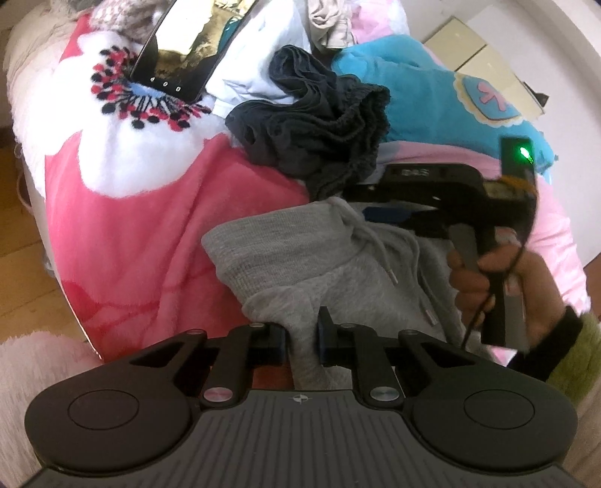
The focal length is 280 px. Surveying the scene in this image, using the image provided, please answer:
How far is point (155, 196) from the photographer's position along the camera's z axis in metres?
0.147

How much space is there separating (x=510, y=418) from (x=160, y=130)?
232 millimetres

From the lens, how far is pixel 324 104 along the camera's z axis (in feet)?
0.734

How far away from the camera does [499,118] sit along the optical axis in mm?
282

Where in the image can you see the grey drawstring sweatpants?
(323, 259)

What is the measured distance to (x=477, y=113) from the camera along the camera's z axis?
0.294 meters

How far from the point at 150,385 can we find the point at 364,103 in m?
0.263

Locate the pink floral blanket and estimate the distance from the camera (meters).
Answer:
[143,210], 0.142 meters

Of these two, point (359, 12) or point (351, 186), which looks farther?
point (359, 12)

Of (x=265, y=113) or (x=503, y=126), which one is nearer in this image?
(x=265, y=113)

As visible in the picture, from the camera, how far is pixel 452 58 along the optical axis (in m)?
1.586

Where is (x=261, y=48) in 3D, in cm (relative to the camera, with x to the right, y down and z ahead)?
(-3.9, -18.6, 21.2)

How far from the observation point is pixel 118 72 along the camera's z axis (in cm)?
16.1

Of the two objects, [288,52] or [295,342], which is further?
[288,52]

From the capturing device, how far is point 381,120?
0.786 ft

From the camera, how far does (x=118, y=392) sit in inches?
2.18

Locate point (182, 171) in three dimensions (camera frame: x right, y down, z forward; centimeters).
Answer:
(-7.6, -4.8, 16.2)

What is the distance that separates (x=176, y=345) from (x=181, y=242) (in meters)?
0.069

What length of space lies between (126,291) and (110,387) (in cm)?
9.0
